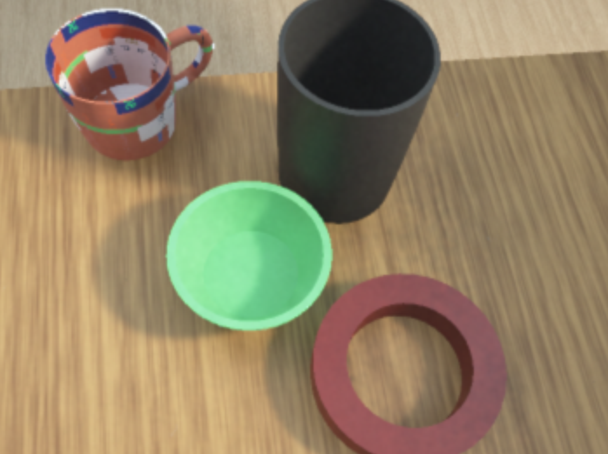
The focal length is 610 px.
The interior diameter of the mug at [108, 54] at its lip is 7.4 cm.
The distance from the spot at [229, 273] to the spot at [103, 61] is 17.9 cm.
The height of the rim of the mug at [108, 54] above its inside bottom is 6.4 cm.
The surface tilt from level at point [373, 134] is 89°.
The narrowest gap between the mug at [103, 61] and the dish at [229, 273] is 6.4 cm.
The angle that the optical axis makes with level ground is 62°.
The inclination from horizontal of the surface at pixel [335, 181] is 88°.
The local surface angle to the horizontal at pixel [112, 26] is 89°.
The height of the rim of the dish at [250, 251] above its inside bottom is 3.2 cm.
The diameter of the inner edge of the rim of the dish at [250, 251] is 8.9 cm.
